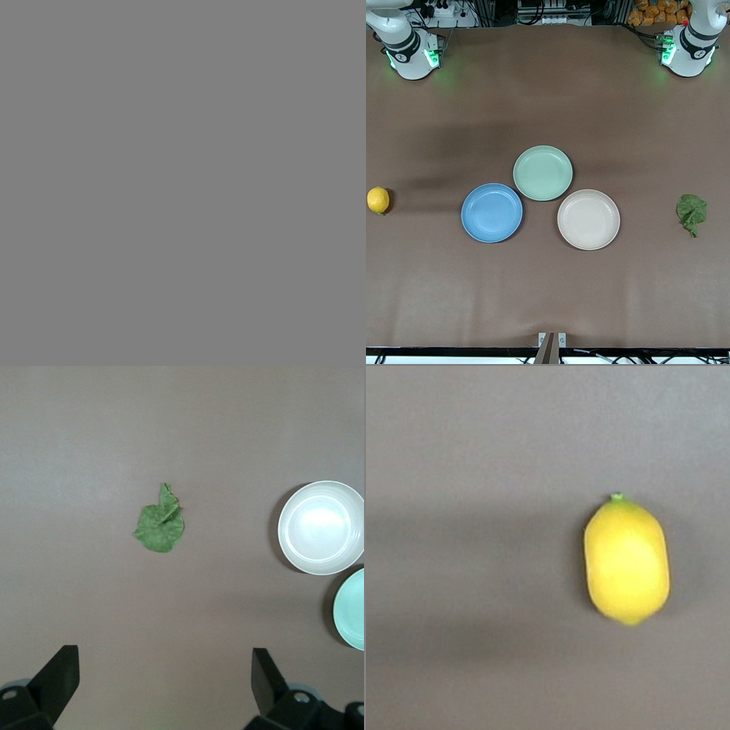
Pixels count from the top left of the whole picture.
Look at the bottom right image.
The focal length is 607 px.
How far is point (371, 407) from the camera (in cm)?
44.8
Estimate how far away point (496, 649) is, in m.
0.476
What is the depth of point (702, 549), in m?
0.454
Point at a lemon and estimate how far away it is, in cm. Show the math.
Location: (626, 562)
Edge pixels: (620, 494), (632, 624)
Apparent span = sqrt((632 - 620)^2 + (624 - 494)^2) = 131 px
True span ≈ 9.1 cm
Depth = focal length * true span / apparent span = 607 * 9.1 / 131 = 42.2 cm
